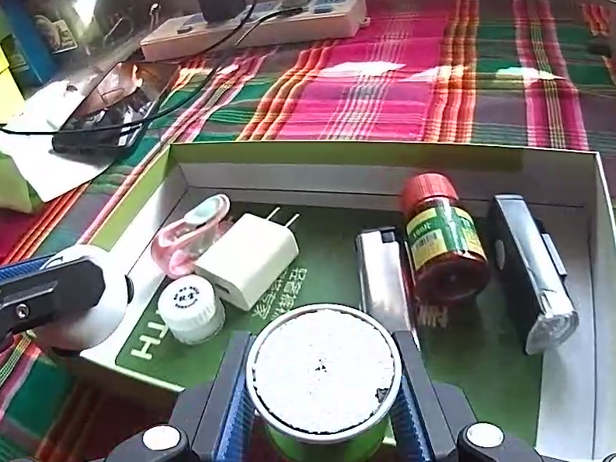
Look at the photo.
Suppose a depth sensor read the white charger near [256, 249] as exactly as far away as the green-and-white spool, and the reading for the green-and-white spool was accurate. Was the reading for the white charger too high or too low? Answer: too low
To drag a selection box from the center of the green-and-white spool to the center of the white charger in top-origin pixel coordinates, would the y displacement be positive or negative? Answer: negative
